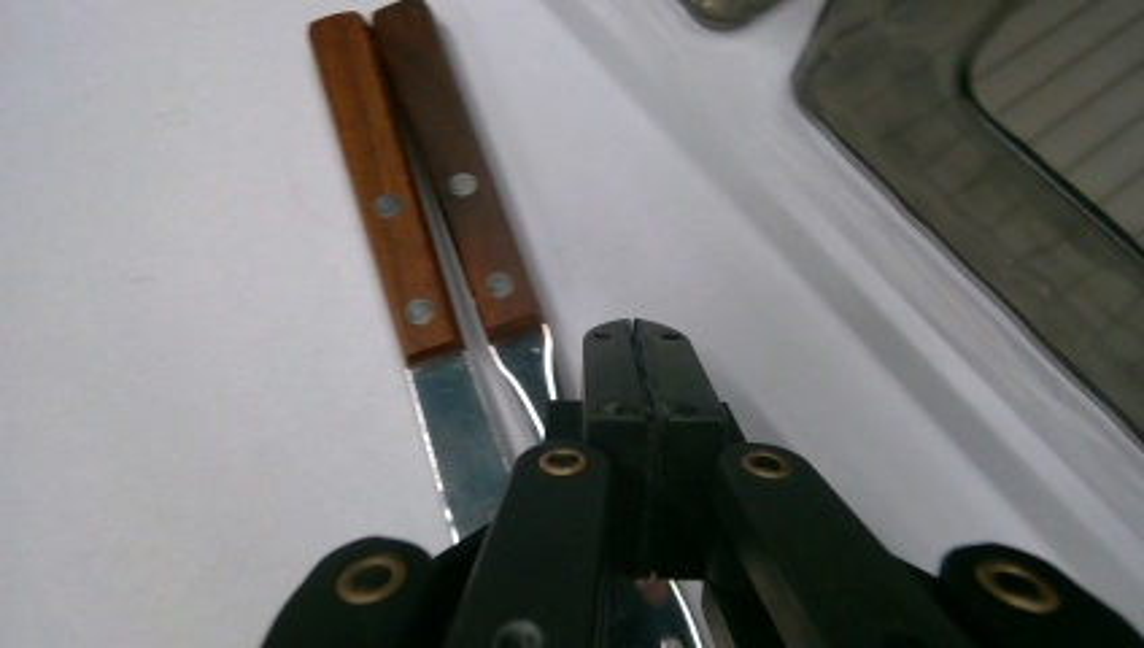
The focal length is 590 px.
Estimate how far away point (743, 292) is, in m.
0.132
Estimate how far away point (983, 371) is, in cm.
12.5
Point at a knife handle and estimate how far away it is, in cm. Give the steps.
Location: (344, 41)
Endpoints: (357, 193), (414, 176)
Span in the image = sqrt((414 - 357)^2 + (193 - 176)^2) = 59 px
True span: about 1.4 cm
Distance = focal length * true span / span in the image = 590 * 1.4 / 59 = 14.0 cm
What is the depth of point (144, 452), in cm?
12.3
